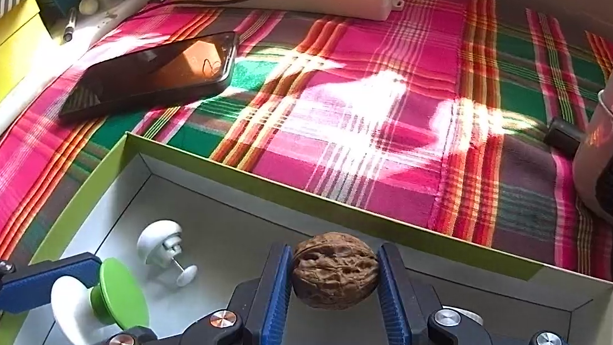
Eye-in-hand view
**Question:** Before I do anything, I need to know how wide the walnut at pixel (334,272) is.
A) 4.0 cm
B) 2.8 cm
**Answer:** B)

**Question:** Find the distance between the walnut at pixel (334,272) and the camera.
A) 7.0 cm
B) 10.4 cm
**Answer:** B)

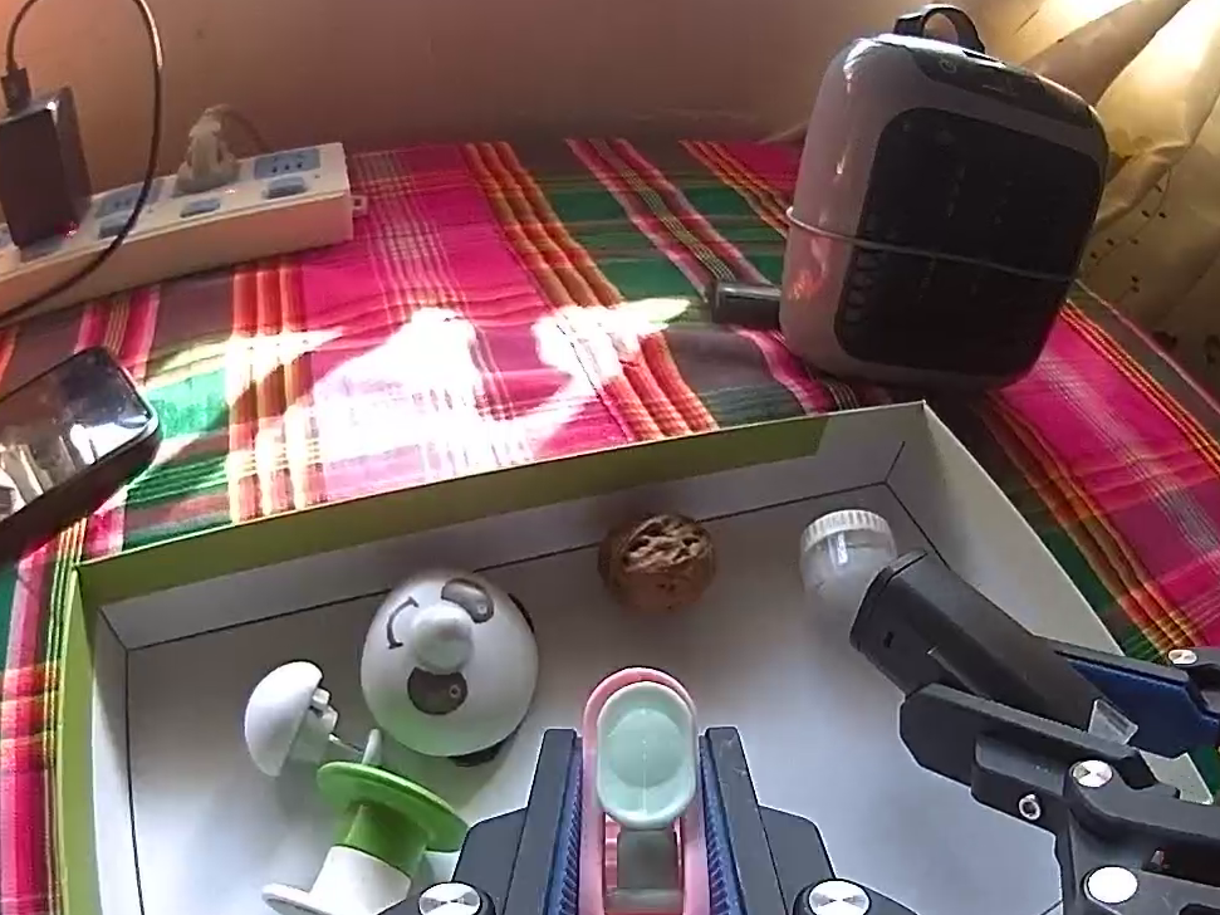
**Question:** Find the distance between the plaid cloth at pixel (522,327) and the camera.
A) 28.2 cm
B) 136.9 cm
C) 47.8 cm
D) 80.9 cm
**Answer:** A)

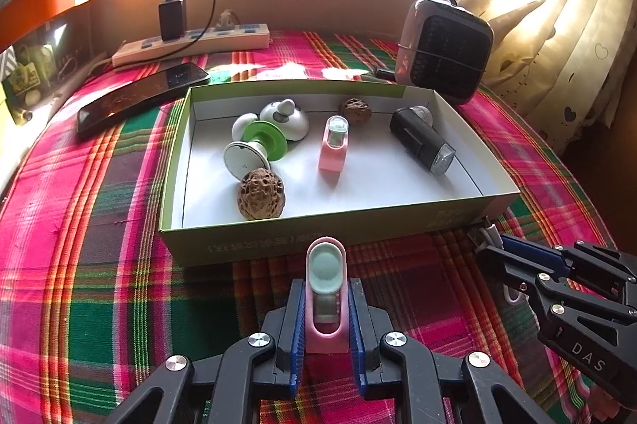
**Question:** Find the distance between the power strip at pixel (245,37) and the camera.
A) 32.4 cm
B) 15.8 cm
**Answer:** A)

